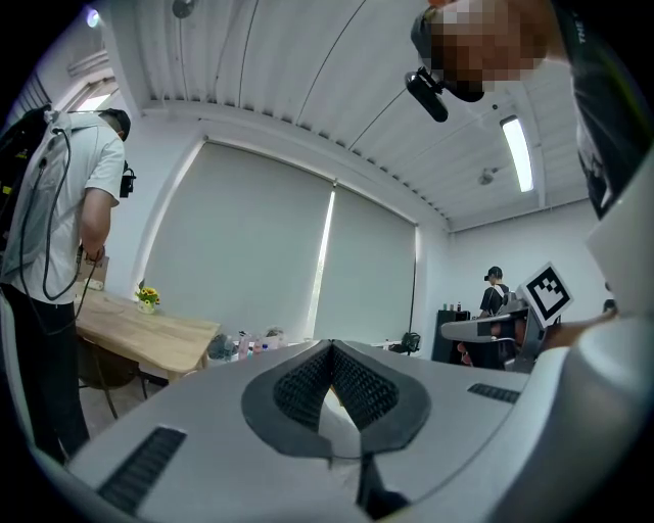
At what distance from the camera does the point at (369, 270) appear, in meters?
roughly 2.02 meters
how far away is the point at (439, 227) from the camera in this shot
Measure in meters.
roughly 2.68 meters
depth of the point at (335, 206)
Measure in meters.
roughly 1.89 meters
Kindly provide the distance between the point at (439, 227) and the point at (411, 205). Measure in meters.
roughly 0.98 meters
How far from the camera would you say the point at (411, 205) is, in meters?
roughly 2.28 meters
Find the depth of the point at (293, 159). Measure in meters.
roughly 1.62 meters
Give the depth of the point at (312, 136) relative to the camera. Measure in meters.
roughly 1.53 meters
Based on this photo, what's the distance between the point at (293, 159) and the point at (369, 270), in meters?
roughly 1.70 meters
